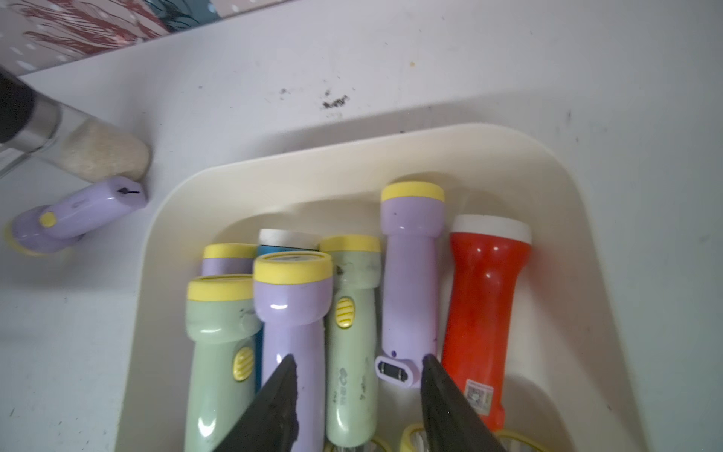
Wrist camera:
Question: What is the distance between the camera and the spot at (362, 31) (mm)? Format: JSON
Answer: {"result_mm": 270}

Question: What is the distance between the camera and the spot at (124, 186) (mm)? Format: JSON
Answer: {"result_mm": 256}

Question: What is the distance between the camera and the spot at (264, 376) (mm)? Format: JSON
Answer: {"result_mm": 143}

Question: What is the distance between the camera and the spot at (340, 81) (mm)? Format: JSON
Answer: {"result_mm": 261}

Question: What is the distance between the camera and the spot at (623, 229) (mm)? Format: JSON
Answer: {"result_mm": 177}

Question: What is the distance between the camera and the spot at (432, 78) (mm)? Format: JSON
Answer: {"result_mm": 239}

